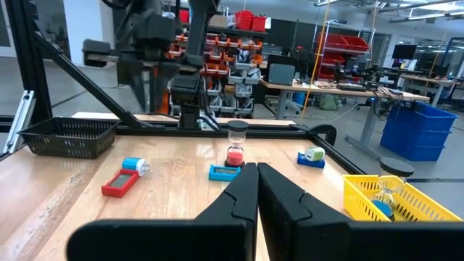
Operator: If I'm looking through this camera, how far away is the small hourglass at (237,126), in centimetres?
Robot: 49.8 centimetres
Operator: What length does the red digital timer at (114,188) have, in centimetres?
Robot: 6.2 centimetres
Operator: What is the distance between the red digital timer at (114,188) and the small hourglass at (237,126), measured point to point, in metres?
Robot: 0.255 metres
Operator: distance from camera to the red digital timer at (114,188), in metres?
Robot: 0.383 metres
